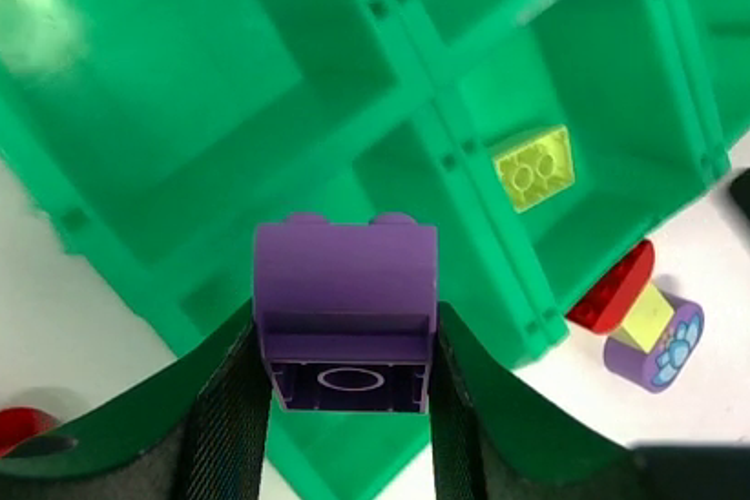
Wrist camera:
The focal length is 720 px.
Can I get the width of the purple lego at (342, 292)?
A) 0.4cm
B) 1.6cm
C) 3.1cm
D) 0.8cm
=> C) 3.1cm
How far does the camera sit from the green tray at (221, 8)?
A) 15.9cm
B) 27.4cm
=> B) 27.4cm
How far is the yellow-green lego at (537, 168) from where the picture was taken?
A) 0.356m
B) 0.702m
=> A) 0.356m
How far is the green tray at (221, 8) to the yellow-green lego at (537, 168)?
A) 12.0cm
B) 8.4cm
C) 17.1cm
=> C) 17.1cm
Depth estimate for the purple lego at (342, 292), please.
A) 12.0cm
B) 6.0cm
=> A) 12.0cm
